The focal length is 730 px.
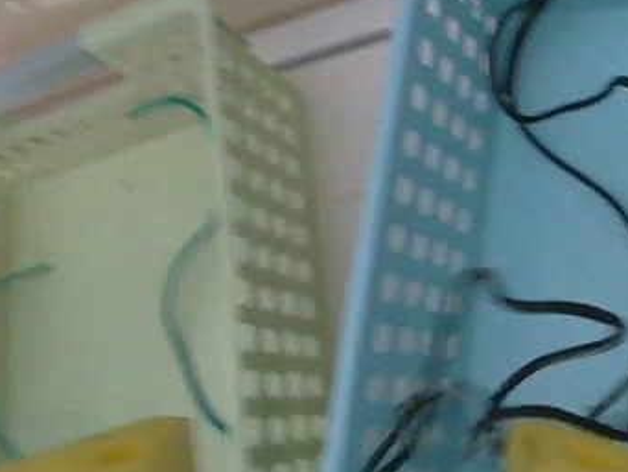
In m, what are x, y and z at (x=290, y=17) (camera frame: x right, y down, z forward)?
(-0.012, -0.110, 0.359)

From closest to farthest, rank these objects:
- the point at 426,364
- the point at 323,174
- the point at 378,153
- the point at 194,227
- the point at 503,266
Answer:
the point at 378,153, the point at 426,364, the point at 503,266, the point at 323,174, the point at 194,227

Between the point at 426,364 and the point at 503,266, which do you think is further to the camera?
the point at 503,266

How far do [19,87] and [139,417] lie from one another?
0.157 meters

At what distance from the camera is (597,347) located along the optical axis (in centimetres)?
24.5

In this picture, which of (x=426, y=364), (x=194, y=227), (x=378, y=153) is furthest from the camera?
(x=194, y=227)

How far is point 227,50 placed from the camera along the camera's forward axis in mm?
263

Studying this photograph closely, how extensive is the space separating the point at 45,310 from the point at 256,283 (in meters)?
0.187

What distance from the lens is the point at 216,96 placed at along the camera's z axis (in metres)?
0.249

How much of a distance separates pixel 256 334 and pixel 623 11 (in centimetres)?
17.6

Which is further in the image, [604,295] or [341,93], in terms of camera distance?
[341,93]

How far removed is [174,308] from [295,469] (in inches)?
4.79

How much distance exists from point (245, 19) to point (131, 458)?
315 mm

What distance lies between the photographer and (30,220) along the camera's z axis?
1.312 ft

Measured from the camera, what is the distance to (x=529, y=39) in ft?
0.897

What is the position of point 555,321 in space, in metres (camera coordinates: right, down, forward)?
(0.085, 0.030, 0.253)

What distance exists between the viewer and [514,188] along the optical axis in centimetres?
26.8

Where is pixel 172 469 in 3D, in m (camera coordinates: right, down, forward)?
(-0.017, 0.027, 0.087)

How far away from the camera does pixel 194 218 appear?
0.343 meters

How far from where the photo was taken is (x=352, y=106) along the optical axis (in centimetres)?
31.8

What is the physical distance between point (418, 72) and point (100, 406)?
22.9 cm

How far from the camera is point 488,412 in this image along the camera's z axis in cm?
26.0

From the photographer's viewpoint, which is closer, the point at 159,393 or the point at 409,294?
the point at 409,294
